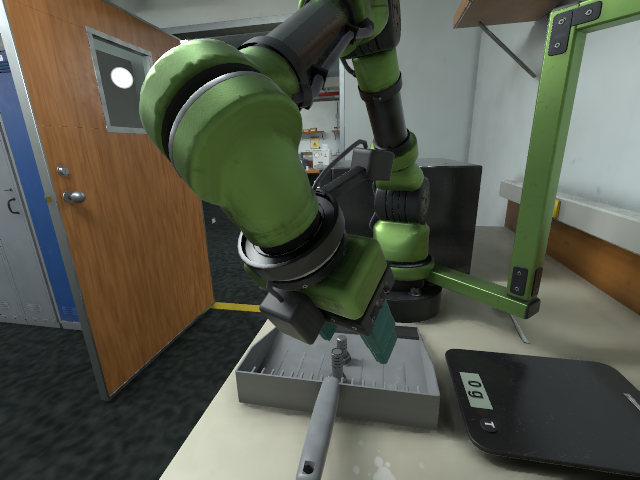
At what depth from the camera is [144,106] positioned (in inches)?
5.21

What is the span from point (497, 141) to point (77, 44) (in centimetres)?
188.3

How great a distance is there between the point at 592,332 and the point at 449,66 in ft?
5.428

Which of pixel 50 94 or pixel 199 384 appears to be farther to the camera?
pixel 199 384

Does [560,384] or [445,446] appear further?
[560,384]

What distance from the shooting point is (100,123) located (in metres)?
1.476

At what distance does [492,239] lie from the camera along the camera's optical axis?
1.062 metres

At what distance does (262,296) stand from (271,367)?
7.500 ft

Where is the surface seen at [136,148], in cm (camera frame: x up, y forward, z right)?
(49.8, 169.5, -99.9)

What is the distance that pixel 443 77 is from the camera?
174.5 centimetres

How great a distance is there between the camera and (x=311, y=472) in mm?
264

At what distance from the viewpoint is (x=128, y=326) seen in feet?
5.508

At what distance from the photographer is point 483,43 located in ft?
5.296

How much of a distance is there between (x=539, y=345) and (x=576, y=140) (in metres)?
0.610

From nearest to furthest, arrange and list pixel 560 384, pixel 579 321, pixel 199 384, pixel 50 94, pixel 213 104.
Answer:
pixel 213 104
pixel 560 384
pixel 579 321
pixel 50 94
pixel 199 384

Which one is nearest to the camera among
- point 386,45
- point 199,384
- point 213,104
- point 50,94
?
point 213,104

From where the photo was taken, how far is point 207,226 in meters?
5.247

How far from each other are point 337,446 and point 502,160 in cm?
134.1

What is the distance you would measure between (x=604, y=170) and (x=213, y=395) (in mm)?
1782

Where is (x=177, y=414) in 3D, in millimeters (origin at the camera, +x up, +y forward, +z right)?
(-842, 1502, -687)

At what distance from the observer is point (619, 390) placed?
0.383m

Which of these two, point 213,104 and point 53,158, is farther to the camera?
point 53,158

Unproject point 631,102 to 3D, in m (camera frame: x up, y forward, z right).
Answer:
(0.278, 0.629, 0.629)
